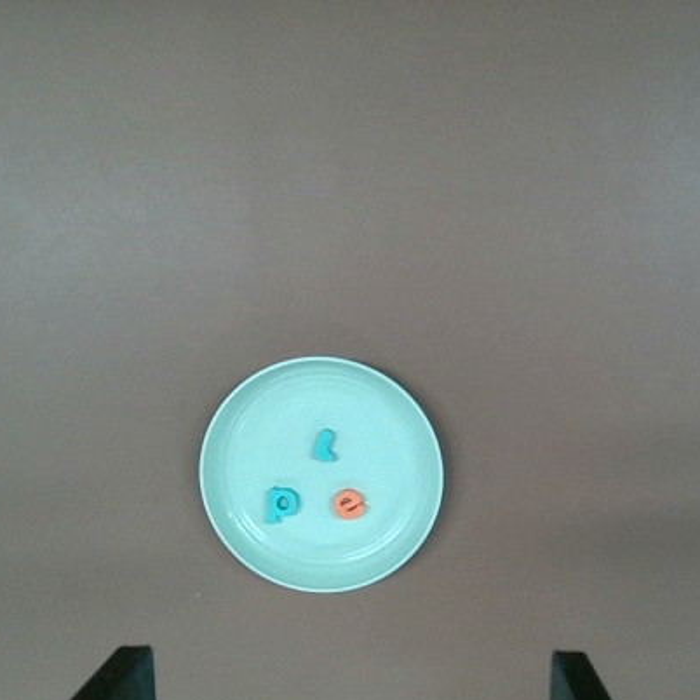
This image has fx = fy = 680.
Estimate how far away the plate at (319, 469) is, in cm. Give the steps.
Actual size ~ 20.0 cm
Edge pixels: (199, 474), (443, 474)
Apparent size = 443 - 199 = 244 px
Distance = focal length * actual size / apparent size = 680 * 20.0 / 244 = 55.7 cm
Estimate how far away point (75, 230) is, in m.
0.541
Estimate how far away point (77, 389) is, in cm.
56.5
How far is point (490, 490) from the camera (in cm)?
57.5
